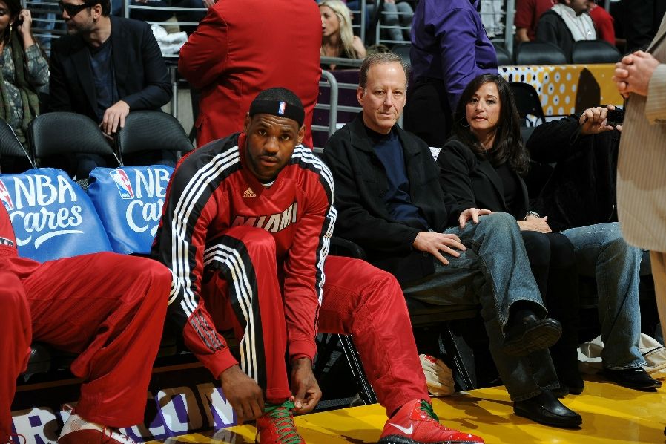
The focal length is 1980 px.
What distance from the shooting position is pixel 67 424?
21.2ft

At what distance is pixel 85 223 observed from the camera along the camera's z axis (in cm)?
823

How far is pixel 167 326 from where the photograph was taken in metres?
7.14

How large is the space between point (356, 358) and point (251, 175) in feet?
5.07

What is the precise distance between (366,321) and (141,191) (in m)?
1.82

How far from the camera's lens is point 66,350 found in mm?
6832

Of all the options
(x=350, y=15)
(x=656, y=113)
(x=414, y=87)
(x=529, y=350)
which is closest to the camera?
(x=656, y=113)

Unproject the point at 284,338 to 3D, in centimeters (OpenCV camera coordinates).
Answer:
(-17, 41, 687)

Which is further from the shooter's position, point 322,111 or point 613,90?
point 613,90

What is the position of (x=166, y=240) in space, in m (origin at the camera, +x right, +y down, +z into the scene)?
(-0.57, 0.07, 6.81)

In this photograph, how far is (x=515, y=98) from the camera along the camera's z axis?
13.1 metres

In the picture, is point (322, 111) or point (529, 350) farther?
point (322, 111)

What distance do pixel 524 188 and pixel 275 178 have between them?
2.68 metres

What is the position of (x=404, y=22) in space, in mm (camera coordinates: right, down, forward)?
(656, -1824, 18141)

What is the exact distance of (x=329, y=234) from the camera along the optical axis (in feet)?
25.2

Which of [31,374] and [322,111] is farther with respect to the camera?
[322,111]

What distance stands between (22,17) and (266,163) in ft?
12.3

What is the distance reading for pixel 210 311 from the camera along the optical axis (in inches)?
281

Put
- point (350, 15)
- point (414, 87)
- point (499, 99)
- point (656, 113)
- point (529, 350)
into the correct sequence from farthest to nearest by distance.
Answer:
1. point (350, 15)
2. point (414, 87)
3. point (499, 99)
4. point (529, 350)
5. point (656, 113)

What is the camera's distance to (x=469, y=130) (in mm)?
9633

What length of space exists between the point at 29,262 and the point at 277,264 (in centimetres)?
108

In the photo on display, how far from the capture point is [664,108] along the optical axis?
6.17 meters

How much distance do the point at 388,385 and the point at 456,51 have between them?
151 inches
